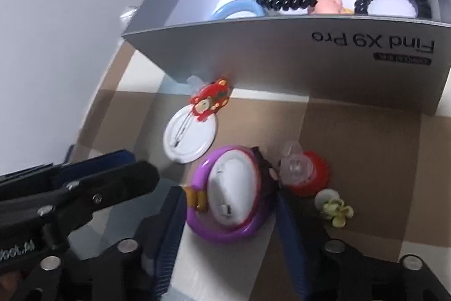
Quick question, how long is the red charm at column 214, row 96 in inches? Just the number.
1.1
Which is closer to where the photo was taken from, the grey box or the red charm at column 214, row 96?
grey box
